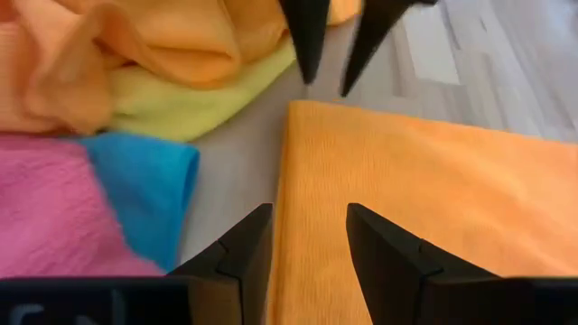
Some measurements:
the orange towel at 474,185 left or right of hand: right
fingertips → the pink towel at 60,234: 3.6 inches
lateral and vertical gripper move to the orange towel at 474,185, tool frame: 4.6 inches right, then 1.1 inches down
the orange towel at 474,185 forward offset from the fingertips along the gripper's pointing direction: 3.4 inches
